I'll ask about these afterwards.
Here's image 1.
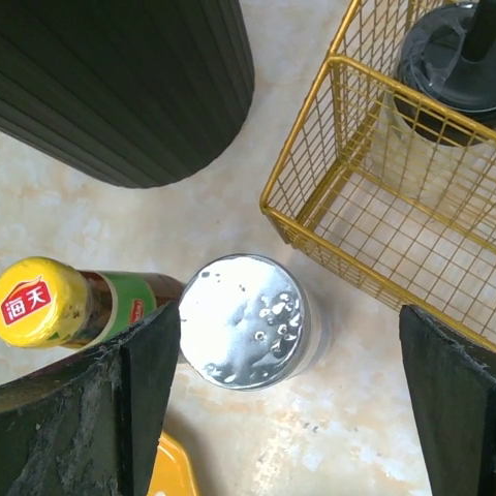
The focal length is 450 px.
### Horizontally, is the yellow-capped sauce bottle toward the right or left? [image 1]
left

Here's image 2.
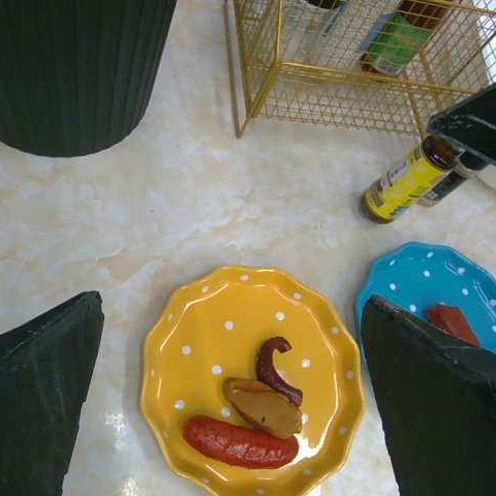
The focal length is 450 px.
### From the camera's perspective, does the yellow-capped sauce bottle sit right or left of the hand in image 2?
right

